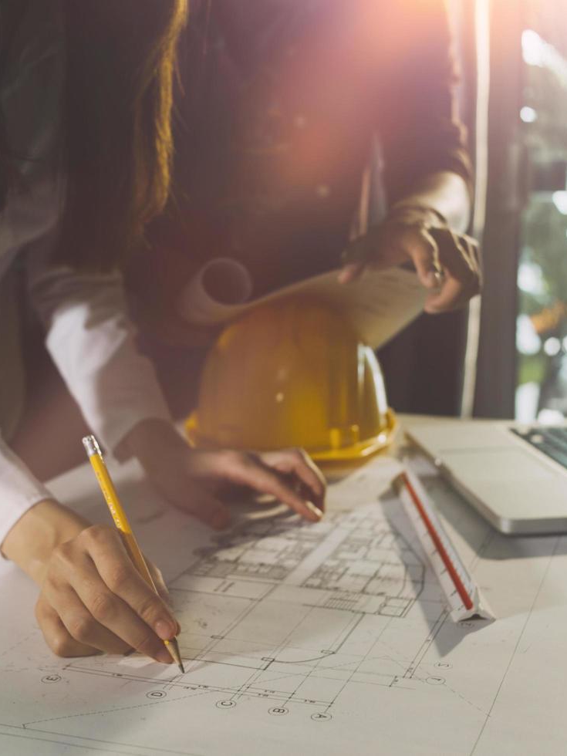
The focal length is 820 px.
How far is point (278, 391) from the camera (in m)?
0.896
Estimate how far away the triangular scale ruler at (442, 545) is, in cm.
63.7
